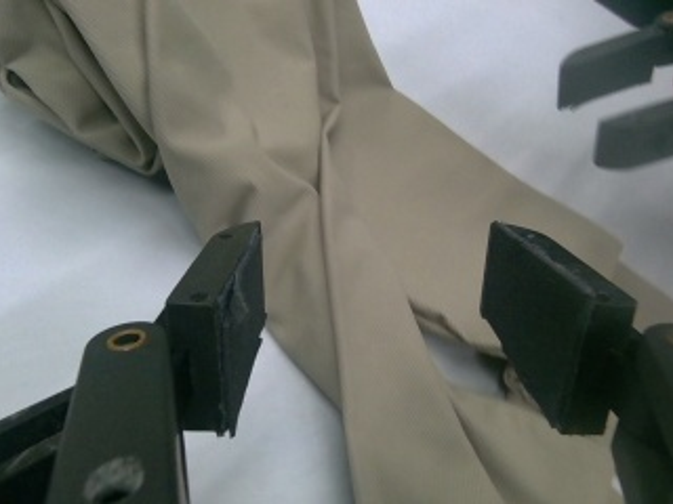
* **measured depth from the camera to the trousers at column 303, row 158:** 7.5 in
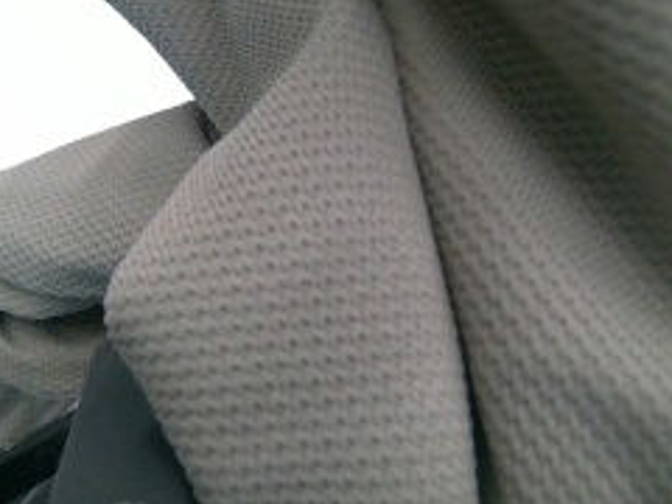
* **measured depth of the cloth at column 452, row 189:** 2.5 in
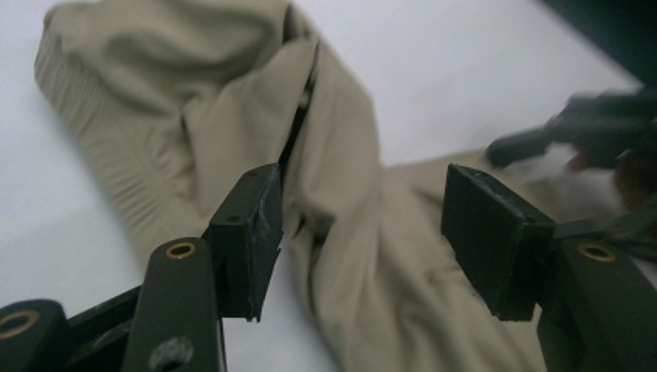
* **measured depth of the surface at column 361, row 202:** 7.1 in
